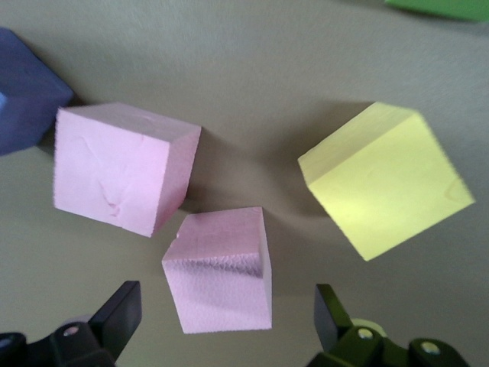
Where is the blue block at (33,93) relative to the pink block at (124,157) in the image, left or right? Left.
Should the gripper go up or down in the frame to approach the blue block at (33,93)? Up.
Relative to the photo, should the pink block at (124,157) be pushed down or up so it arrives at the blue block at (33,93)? Up.
